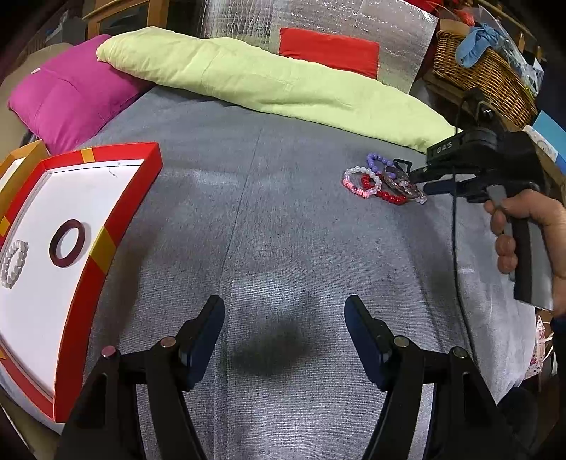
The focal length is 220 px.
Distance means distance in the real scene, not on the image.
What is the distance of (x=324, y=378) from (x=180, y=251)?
13.9cm

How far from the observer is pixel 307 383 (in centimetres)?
11.8

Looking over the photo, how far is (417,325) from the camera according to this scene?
149 millimetres

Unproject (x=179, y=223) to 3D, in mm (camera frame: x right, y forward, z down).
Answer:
(-88, 171, -17)

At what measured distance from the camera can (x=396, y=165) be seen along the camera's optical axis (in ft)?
0.97

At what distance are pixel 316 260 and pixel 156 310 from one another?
12.6 cm

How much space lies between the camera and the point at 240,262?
0.524ft

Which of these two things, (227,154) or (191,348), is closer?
(191,348)

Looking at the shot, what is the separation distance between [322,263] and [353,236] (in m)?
0.05

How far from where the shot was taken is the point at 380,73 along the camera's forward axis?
25.61 inches

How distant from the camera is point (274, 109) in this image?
342mm

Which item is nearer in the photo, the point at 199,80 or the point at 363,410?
the point at 363,410

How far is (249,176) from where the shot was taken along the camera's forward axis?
8.75 inches

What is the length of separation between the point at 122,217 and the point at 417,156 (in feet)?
1.65

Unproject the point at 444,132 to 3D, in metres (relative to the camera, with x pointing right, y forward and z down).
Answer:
(0.382, 0.356, -0.259)

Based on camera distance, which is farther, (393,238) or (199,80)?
(199,80)

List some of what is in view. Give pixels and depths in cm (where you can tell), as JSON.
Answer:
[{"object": "magenta pillow", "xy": [70, 102]}, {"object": "wicker basket", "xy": [484, 74]}, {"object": "long green quilt", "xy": [269, 81], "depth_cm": 29.9}, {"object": "red-rimmed white tray", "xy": [105, 248], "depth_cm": 12.2}, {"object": "dark ring", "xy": [67, 242]}, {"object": "pearl bracelet", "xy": [14, 259]}]

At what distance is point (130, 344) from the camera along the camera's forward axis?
107 mm
